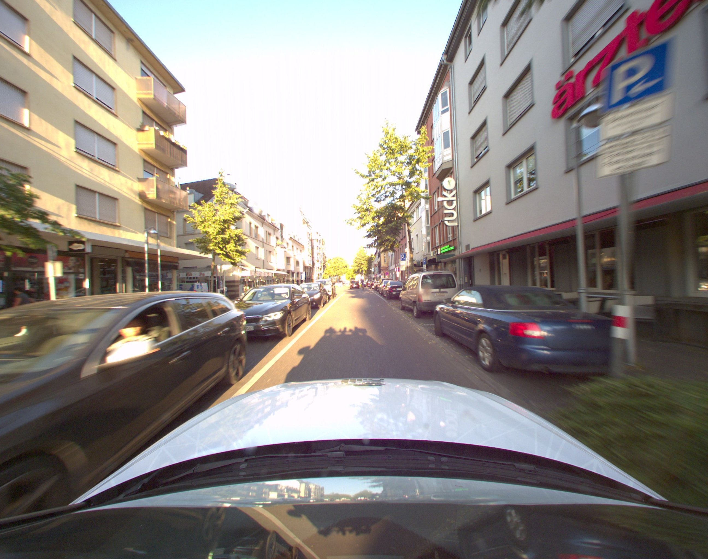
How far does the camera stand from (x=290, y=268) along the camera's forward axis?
50.0 metres

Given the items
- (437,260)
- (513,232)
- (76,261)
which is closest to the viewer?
(513,232)

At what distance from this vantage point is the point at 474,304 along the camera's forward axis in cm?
514

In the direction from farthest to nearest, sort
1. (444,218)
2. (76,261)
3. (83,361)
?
(444,218) → (76,261) → (83,361)

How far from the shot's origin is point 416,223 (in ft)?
98.1

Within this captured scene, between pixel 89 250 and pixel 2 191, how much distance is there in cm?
543

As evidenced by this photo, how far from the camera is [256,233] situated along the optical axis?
35.7m

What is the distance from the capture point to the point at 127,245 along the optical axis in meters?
13.1

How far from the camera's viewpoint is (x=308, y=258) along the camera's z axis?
217ft

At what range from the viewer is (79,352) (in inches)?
114

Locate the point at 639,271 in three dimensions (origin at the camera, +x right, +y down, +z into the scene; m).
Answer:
(6.65, -0.15, 6.29)

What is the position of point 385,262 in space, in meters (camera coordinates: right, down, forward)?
(6.31, -3.68, 63.94)

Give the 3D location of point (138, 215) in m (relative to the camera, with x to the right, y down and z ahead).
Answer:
(-13.36, -3.76, 16.07)

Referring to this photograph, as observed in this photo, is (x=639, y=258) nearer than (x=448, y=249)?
Yes

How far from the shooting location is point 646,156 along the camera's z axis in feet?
7.45

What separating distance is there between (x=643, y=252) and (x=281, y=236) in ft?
157

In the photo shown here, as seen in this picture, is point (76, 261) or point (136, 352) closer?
point (136, 352)

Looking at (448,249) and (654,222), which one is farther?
(448,249)

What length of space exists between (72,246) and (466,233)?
66.6 ft

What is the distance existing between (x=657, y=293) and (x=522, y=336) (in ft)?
16.3

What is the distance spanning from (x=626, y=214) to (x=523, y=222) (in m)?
6.38

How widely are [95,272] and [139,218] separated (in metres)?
3.79

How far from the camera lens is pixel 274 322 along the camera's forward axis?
6.67m
